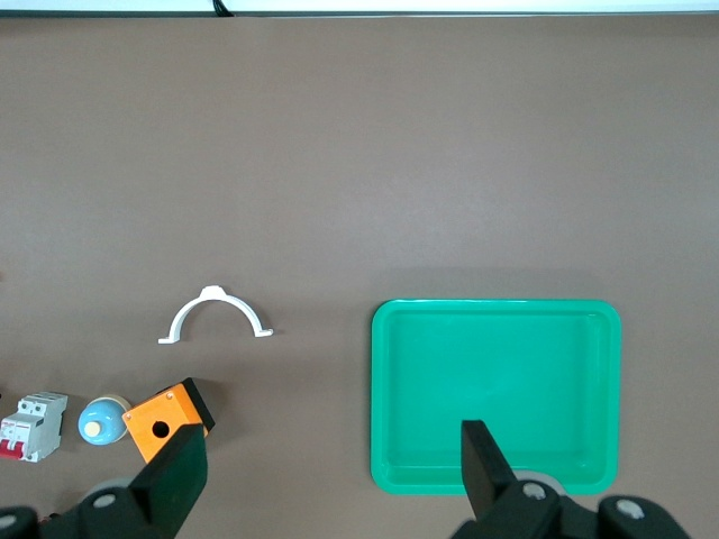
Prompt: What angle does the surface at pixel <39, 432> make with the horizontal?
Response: ~88°

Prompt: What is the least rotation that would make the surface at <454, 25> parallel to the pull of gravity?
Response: ~90°

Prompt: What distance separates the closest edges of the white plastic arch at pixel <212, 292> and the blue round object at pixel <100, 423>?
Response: ~0.10 metres

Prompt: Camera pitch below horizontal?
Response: ~89°

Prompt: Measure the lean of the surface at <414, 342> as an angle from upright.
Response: ~90°

